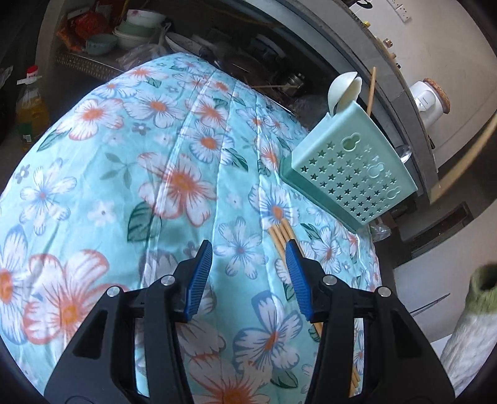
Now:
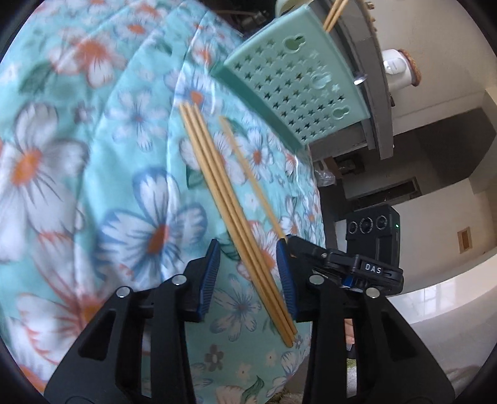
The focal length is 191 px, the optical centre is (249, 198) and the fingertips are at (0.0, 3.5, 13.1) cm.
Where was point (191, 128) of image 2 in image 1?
[280, 247]
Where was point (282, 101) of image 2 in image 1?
[344, 194]
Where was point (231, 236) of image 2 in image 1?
[316, 326]
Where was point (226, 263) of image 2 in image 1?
[313, 344]
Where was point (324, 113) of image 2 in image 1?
[380, 196]
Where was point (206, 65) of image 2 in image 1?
[276, 169]
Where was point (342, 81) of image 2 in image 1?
[393, 167]
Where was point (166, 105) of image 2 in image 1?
[258, 231]
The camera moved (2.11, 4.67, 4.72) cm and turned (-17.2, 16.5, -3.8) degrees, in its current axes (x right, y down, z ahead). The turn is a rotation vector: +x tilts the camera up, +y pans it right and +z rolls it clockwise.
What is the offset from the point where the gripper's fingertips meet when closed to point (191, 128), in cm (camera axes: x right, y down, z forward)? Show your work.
In image 1: (280, 247)
Lens distortion: too large to triangulate
Estimated depth ≈ 13.6 cm
Right of the camera ≈ -4.5 cm
Down from the camera ≈ -5.4 cm
From the fingertips = (right, down, depth) − fingertips = (-4.5, -5.4, 13.6) − (0.0, 3.5, 13.1) = (-4.5, -8.9, 0.5) cm
Would the fingertips close on that exact spot? no
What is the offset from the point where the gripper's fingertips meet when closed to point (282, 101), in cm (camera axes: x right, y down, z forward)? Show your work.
In image 1: (344, 194)
Lens distortion: too large to triangulate
Estimated depth ≈ 22.7 cm
Right of the camera ≈ 4.3 cm
Down from the camera ≈ -12.7 cm
From the fingertips = (right, down, depth) − fingertips = (4.3, -12.7, 22.7) − (0.0, 3.5, 13.1) = (4.3, -16.2, 9.6) cm
Would the fingertips close on that exact spot? no
